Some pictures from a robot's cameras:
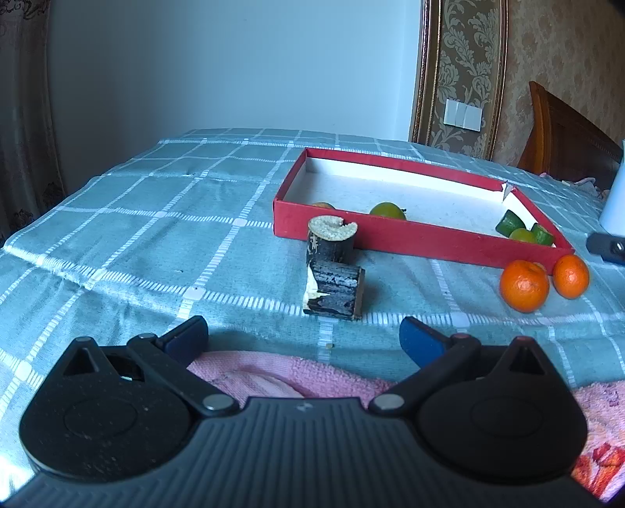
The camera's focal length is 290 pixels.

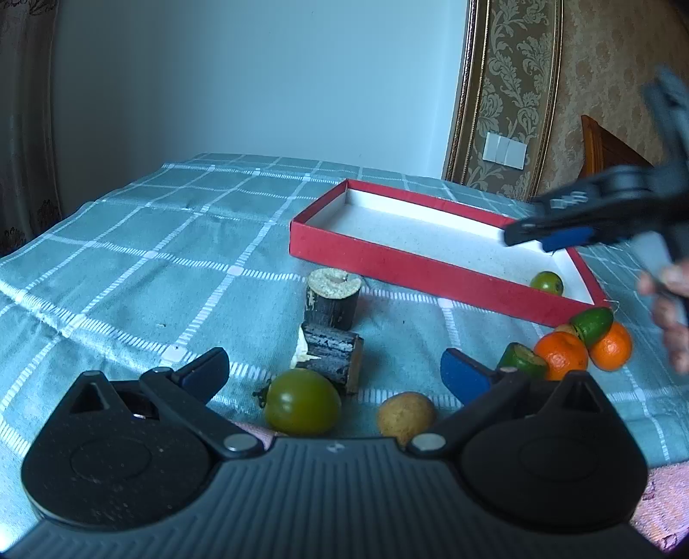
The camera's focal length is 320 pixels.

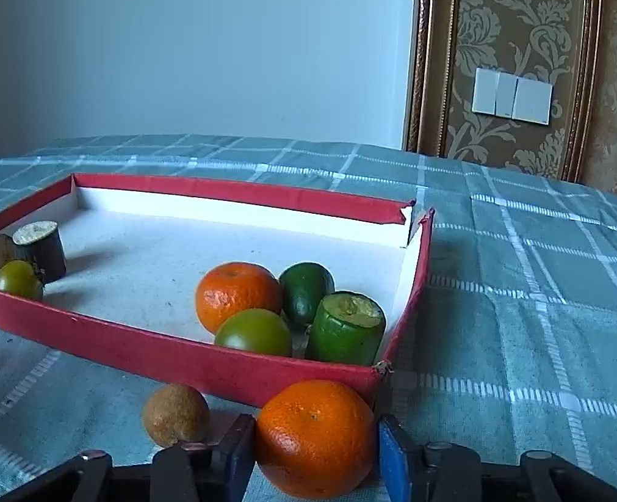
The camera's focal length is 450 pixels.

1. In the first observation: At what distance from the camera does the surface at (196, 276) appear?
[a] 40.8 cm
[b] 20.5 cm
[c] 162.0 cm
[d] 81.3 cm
b
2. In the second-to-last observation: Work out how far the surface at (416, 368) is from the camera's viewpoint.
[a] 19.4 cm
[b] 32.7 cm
a
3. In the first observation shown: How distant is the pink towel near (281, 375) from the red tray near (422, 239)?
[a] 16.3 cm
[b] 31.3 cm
a
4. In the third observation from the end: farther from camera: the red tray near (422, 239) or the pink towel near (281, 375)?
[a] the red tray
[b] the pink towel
a
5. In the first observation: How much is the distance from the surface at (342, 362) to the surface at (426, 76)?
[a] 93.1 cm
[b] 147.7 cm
a
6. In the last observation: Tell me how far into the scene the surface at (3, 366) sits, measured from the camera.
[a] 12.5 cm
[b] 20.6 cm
b
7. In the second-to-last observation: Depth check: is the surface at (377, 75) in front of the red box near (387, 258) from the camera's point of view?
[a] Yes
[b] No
b
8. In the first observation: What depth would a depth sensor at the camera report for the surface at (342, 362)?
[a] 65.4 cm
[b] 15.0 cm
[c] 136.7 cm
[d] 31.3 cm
b
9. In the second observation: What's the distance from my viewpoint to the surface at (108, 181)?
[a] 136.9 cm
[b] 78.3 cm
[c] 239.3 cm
b
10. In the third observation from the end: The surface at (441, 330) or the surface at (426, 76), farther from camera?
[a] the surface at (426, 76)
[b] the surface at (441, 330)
a
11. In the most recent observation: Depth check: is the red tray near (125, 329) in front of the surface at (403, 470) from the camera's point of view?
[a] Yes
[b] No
b
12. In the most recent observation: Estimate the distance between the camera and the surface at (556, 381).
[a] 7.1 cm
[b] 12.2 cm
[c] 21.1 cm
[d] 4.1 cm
c
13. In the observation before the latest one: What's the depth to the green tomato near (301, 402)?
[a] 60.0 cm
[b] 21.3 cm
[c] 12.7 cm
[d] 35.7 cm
c
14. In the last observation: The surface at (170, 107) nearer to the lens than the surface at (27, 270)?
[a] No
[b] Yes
a
